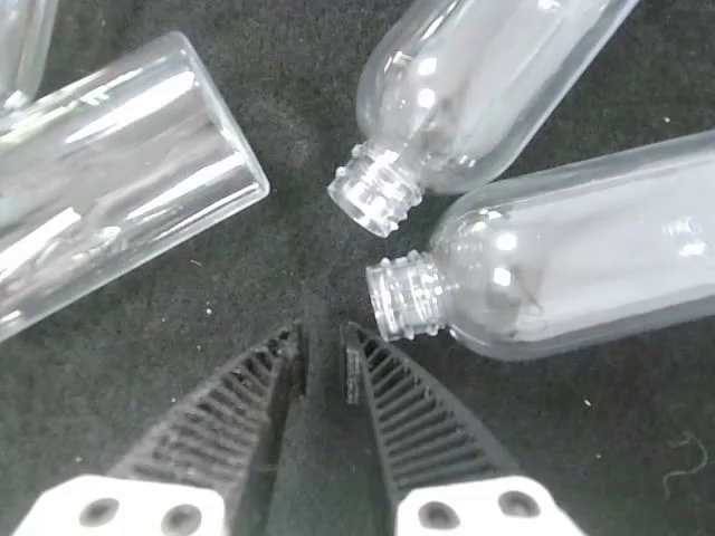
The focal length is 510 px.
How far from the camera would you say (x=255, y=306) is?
0.138 m

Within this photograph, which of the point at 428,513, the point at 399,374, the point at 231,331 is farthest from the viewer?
the point at 231,331

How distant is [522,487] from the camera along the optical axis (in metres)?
0.077

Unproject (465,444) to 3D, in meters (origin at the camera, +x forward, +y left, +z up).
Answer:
(0.090, -0.020, -0.032)

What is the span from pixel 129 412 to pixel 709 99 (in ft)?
0.588

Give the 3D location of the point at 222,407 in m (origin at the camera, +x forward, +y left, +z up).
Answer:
(0.099, 0.025, -0.028)

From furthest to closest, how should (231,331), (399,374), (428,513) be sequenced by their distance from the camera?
(231,331)
(399,374)
(428,513)

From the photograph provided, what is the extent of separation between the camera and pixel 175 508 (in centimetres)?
7.4

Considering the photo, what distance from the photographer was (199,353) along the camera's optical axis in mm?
139

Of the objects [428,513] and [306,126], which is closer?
[428,513]

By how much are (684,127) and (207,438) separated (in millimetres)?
143

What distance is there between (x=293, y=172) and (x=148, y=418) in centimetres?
7.8

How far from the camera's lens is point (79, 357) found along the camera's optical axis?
140 mm

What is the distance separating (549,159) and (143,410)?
130mm

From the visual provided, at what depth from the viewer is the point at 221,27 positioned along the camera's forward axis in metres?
0.142

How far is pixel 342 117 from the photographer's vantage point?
139 mm

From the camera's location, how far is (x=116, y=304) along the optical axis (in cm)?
14.0

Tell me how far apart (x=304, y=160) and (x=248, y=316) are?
4.6 cm

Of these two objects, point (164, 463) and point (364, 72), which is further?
point (364, 72)

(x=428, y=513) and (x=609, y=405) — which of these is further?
(x=609, y=405)

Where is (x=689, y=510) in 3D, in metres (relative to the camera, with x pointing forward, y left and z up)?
(0.133, -0.090, -0.066)

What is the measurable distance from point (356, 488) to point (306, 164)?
8.9 cm

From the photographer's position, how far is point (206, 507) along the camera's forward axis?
0.242 ft
